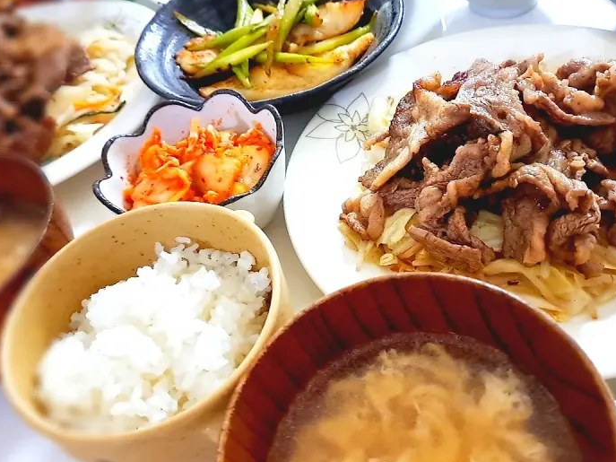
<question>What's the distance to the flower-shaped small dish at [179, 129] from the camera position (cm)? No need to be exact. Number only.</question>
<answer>43</answer>
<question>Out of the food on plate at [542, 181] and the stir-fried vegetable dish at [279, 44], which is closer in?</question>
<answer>food on plate</answer>
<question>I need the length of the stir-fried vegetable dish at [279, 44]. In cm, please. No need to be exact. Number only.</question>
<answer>12</answer>
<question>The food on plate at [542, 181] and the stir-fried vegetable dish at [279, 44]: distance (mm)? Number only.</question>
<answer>205</answer>
